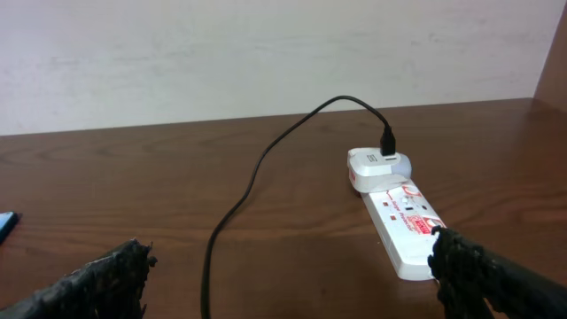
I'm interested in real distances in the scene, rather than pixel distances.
> How far does point column 305, row 141 sit from point column 559, row 165?
About 36.7 centimeters.
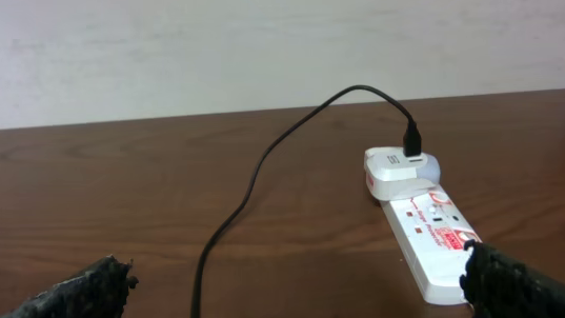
> How far does point column 246, row 250 sit from point column 448, row 33?
About 49.3 centimeters.
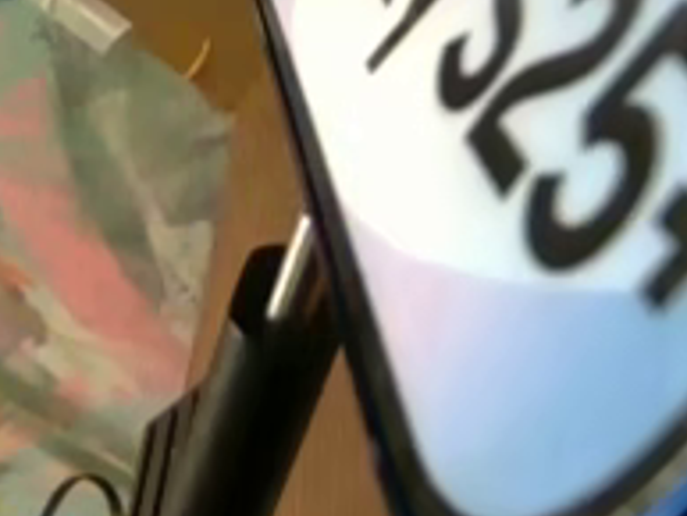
> How far does point column 300, row 475 sit from point column 80, row 282?
About 62.1 centimeters.
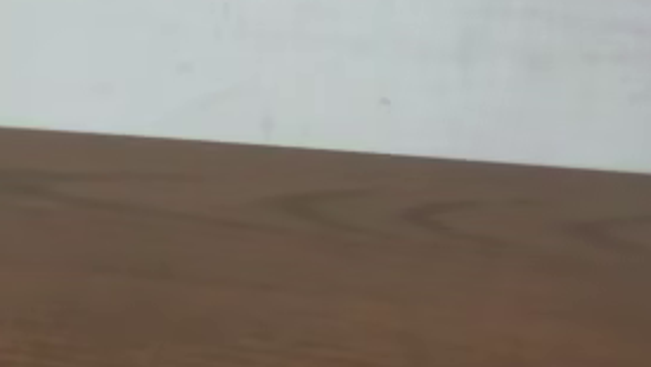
> How far does point column 308, row 219 sit from point column 493, row 346?
About 16.3 centimeters.
